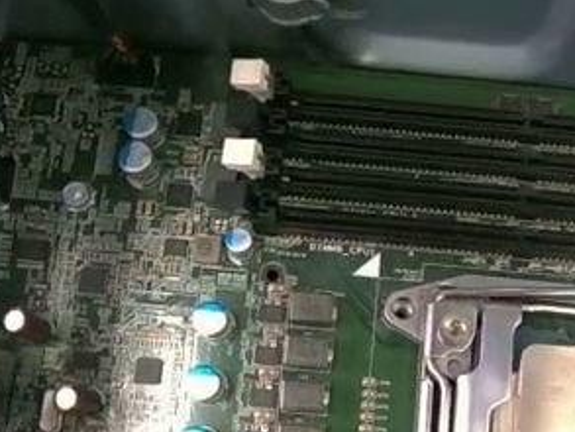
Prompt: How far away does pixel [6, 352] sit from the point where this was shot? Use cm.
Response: 18.6 centimetres

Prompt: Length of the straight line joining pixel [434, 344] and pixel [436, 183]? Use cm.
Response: 4.0 centimetres

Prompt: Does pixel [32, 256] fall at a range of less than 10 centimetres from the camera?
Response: no

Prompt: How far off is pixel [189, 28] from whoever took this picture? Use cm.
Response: 20.4 centimetres

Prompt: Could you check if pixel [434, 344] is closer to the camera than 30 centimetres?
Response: yes

